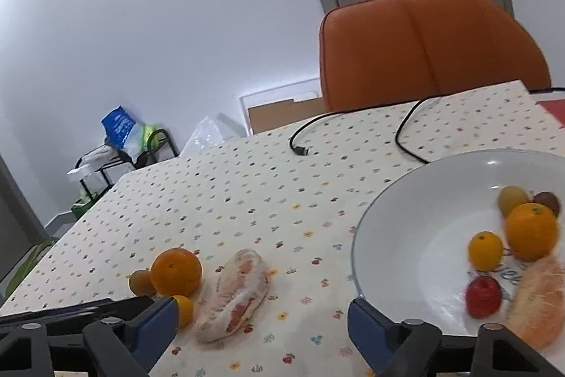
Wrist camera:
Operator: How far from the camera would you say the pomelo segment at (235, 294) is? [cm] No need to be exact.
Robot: 26 cm or so.
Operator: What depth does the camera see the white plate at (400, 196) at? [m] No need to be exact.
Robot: It's about 0.26 m away.
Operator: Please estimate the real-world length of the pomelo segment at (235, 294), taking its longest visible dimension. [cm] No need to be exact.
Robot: Estimated 8 cm.
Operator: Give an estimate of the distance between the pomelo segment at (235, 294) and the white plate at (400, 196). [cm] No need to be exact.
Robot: Roughly 14 cm in a straight line.
